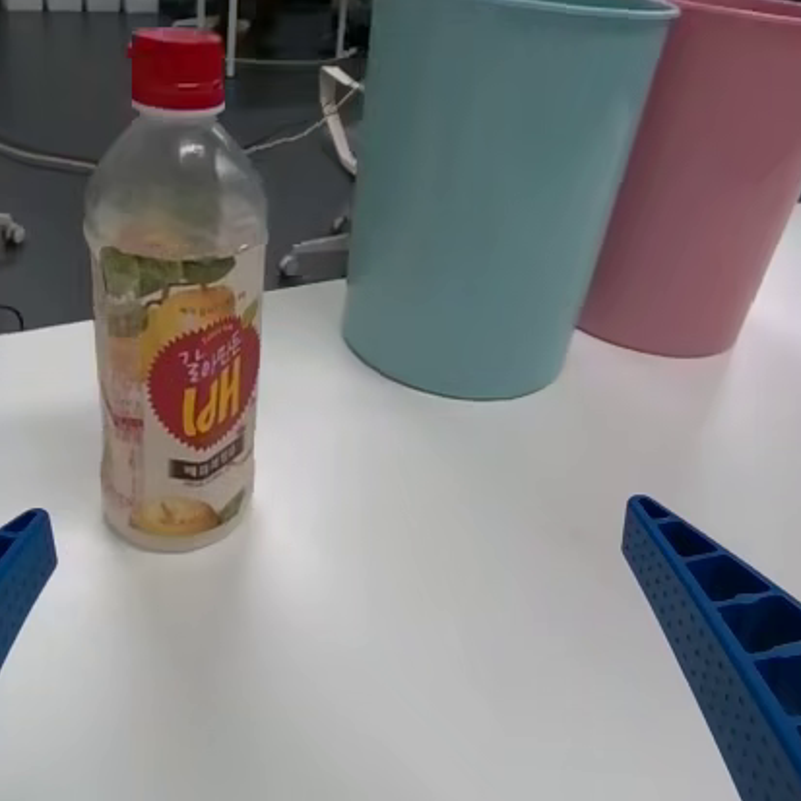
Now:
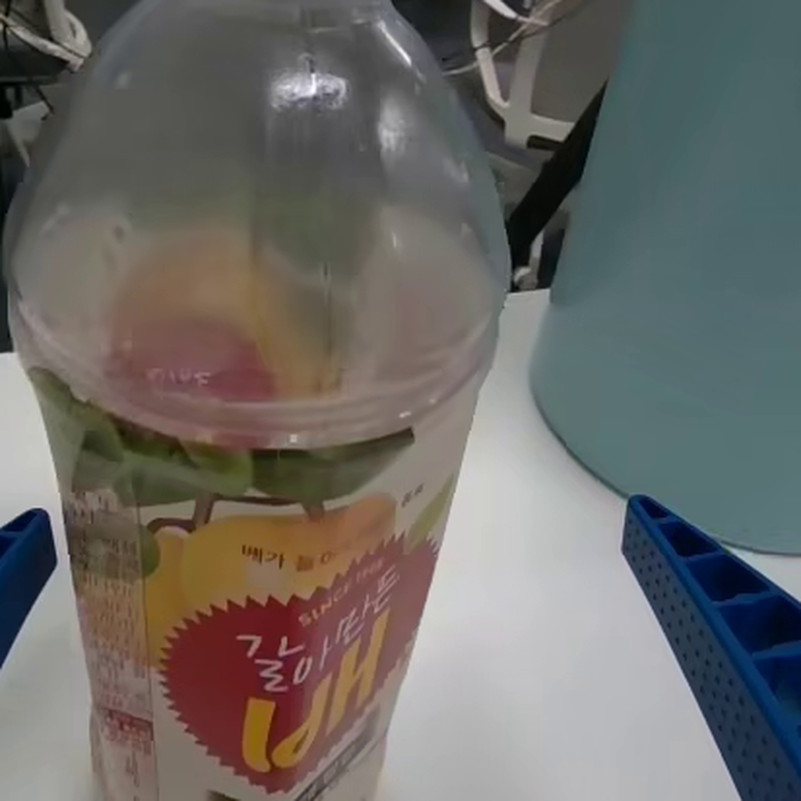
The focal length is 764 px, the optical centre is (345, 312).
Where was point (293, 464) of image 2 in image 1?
[195, 267]
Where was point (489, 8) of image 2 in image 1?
[334, 79]
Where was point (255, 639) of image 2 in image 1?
[185, 353]
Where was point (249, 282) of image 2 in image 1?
[177, 207]
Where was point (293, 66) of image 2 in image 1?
[185, 142]
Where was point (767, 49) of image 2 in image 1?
[412, 120]
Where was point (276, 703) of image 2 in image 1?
[196, 389]
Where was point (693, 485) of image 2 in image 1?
[427, 362]
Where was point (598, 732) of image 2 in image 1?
[370, 475]
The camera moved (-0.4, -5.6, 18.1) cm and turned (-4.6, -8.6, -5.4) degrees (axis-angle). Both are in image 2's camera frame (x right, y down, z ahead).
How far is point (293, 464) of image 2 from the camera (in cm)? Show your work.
Match in image 1: (195, 267)
Lens distortion: small
With the camera's turn undone = (195, 267) rotated by (4.6, 8.6, 5.4) degrees = (318, 198)
Parallax in y = 198 - 464 = -266 px
Pixels from centre = 198 - 312 = -114 px
Depth = (focal length * move down - pixels from centre * move ahead) / parallax = (764 * (-5.6) - (-114) * 18.1) / (-266) = (-4278.4 - (-2063.4)) / (-266) = -2215 / (-266) = 8.3 cm
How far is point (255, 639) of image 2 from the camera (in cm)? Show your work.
Match in image 1: (185, 353)
Lens distortion: small
With the camera's turn undone = (185, 353) rotated by (4.6, 8.6, 5.4) degrees = (302, 282)
Parallax in y = 282 - 639 = -357 px
Pixels from centre = 282 - 312 = -30 px
Depth = (focal length * move down - pixels from centre * move ahead) / parallax = (764 * (-5.6) - (-30) * 18.1) / (-357) = (-4278.4 - (-543)) / (-357) = -3735.4 / (-357) = 10.5 cm
